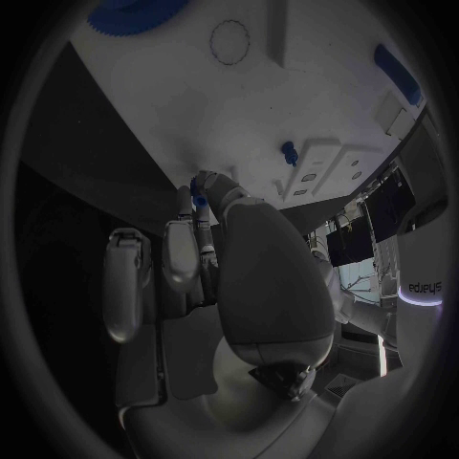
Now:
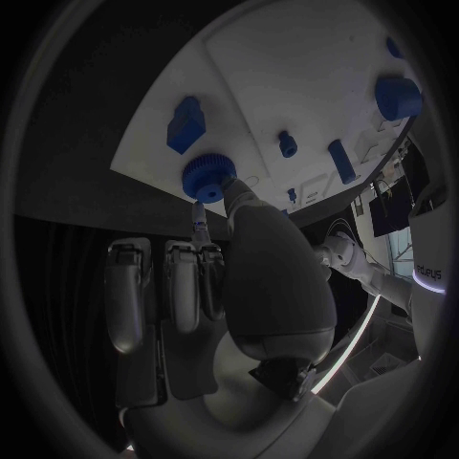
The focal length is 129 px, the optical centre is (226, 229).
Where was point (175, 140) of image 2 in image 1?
moved
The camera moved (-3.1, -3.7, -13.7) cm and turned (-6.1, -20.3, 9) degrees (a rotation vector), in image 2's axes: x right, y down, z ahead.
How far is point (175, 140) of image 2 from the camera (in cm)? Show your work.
In image 1: it moved, so can't triangulate
Depth ≈ 6.3 cm
